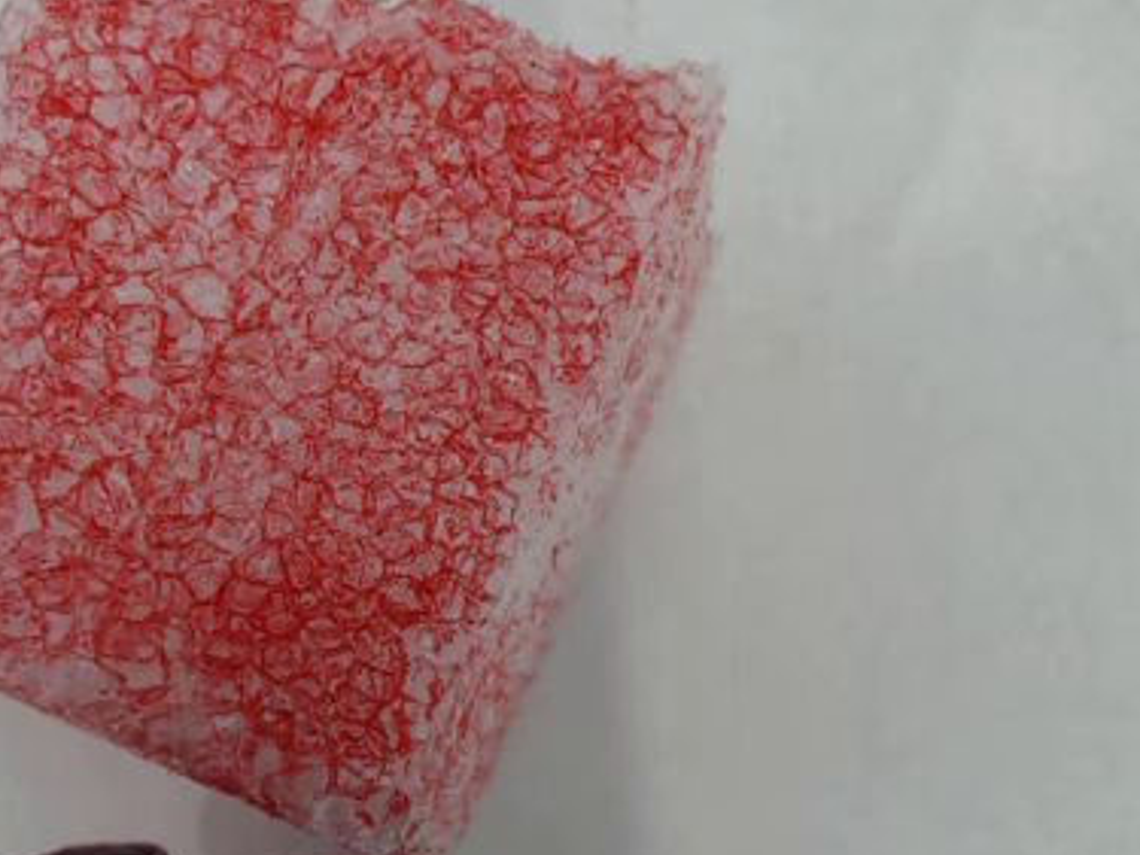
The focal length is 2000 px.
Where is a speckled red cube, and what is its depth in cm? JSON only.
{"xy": [223, 412], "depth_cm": 12.5}
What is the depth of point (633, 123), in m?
0.126
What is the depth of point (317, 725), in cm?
12.3
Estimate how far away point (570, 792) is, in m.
0.162
